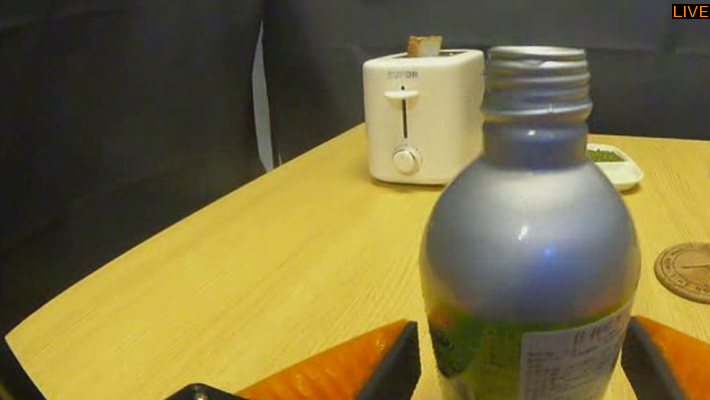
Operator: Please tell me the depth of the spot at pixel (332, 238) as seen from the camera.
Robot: 15.3 inches or so.
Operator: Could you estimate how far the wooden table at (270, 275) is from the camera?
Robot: Its depth is about 13.4 inches.
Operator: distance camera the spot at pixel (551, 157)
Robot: That's 3.6 inches.
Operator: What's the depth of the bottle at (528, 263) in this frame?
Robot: Approximately 3.4 inches.
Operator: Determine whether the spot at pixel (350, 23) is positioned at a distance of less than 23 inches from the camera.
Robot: No.
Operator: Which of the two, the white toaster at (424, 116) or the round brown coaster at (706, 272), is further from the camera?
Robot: The farther one is the white toaster.
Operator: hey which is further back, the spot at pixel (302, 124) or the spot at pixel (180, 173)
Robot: Farther: the spot at pixel (302, 124)
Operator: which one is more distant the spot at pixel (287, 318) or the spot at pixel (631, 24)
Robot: That's the spot at pixel (631, 24).
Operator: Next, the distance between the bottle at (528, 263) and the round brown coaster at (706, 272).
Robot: Straight line: 9.9 inches.
